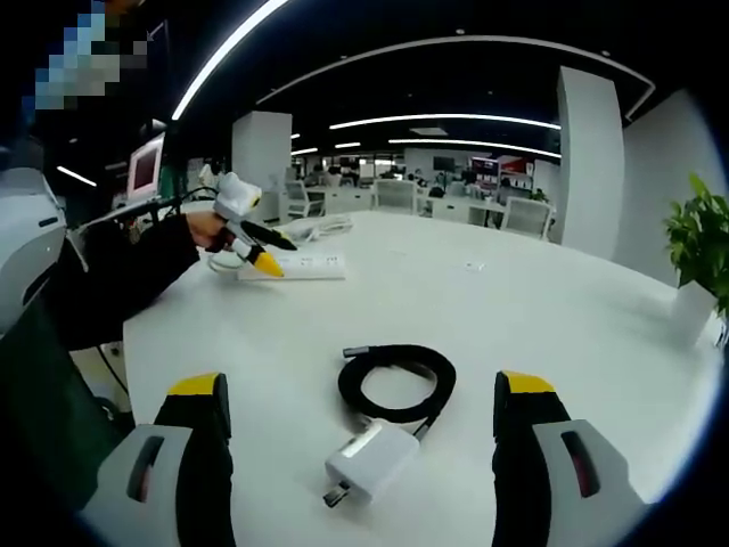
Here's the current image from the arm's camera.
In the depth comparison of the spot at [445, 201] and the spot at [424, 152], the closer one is the spot at [445, 201].
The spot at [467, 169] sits 15.2 ft from the camera.
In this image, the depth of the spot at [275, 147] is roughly 14.4 ft.
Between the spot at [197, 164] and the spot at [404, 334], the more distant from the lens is the spot at [197, 164].
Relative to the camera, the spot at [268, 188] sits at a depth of 14.8 ft.
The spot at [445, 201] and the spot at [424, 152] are 11.0 ft apart.
